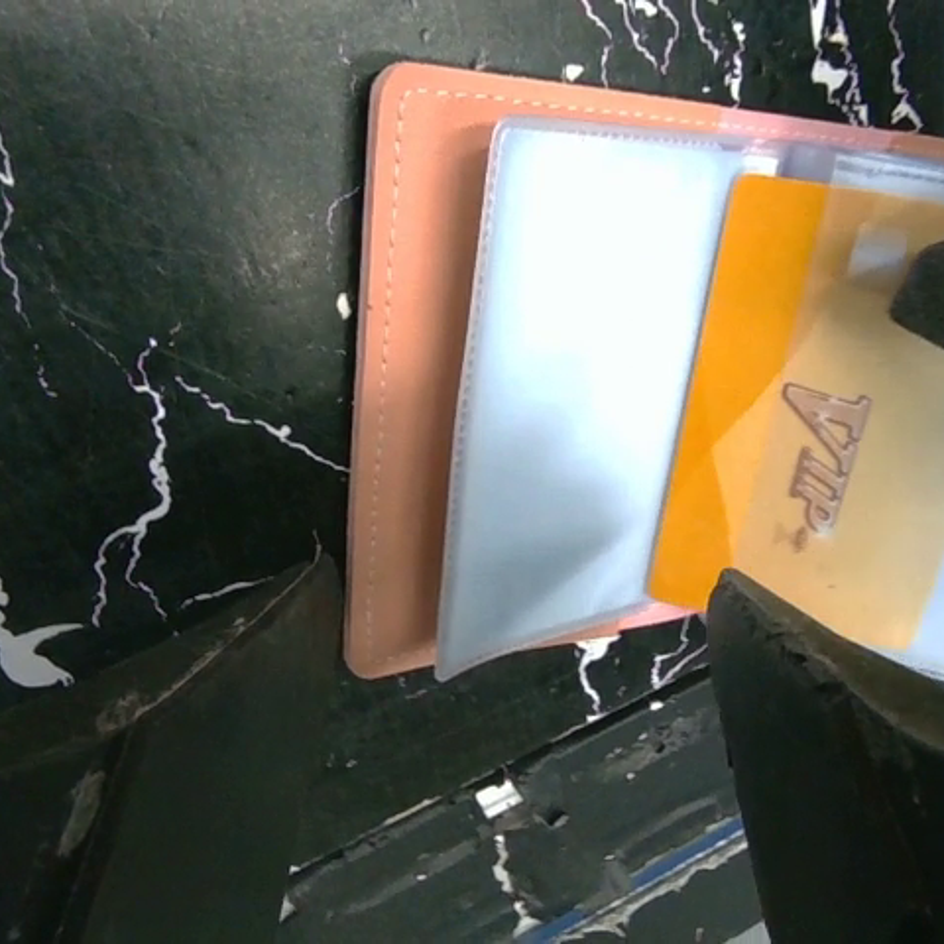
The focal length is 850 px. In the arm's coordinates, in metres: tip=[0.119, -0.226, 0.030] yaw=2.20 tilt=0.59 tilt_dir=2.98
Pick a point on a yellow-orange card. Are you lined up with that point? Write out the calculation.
Yellow-orange card: pixel (866, 486)
Spot straight below the gripper: (504, 567)
Gap right in the image ≈ 0.065 m
Gap up in the image ≈ 0.011 m
Image right, in the arm's axes = (cos(yaw), sin(yaw)) = (cos(2.20), sin(2.20)) = (-0.589, 0.808)
Image up, in the arm's axes = (-sin(yaw), cos(yaw)) = (-0.808, -0.589)
Move = gap right × image right + gap up × image up = 0.065 × (-0.589, 0.808) + 0.011 × (-0.808, -0.589) = (-0.047, 0.046) m
New position = tip + move = (0.119, -0.226) + (-0.047, 0.046) = (0.072, -0.180) m
Distance to move = √((-0.047)² + 0.046²) = 0.066 m
Lined up (within 0.02 m)? 0.066 ≥ 0.02, so no
